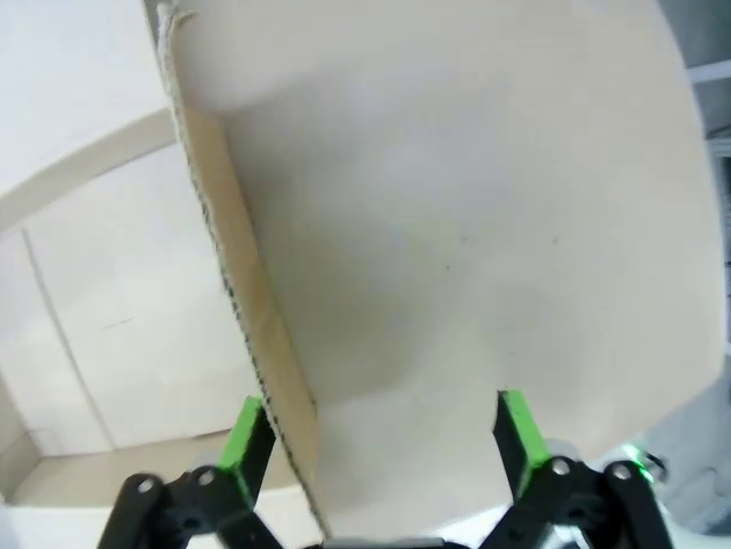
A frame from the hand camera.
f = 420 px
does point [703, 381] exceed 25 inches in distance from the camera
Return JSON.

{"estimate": false}

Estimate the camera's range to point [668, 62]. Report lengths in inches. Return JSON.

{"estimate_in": 11.9}

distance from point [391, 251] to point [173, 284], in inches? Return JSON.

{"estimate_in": 7.0}

